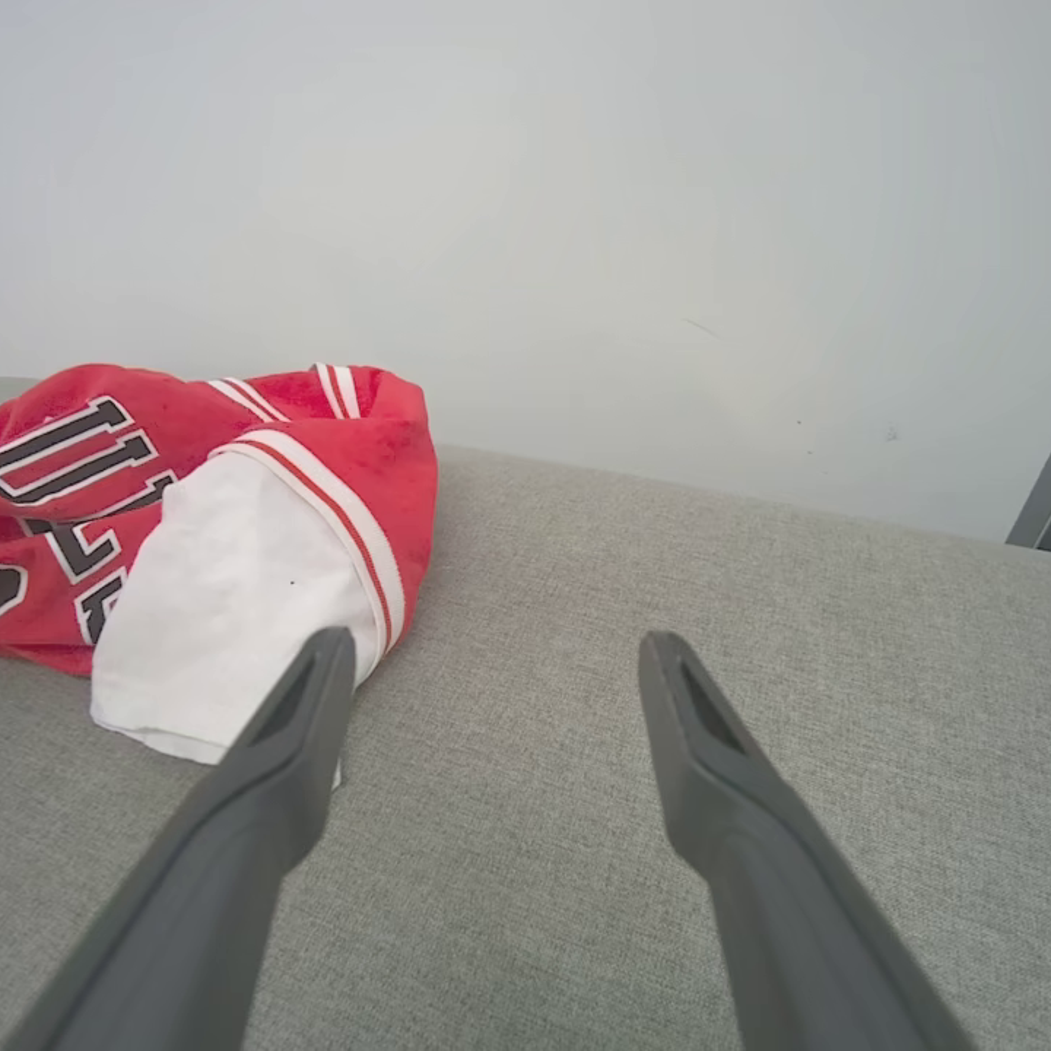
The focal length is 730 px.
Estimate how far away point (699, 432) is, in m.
0.569
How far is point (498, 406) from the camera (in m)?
0.615
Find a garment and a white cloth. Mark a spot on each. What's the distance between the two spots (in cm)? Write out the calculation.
Garment: at (232, 486), depth ≈ 27.0 cm
White cloth: at (245, 578), depth ≈ 26.1 cm
Difference in the image plane ≈ 3.5 cm
Depth difference = 27.0 − 26.1 = 0.9 cm
Total distance = √(difference in the image plane² + depth difference²) = √(3.5² + 0.9²) = 3.6 cm
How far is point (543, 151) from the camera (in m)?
0.485
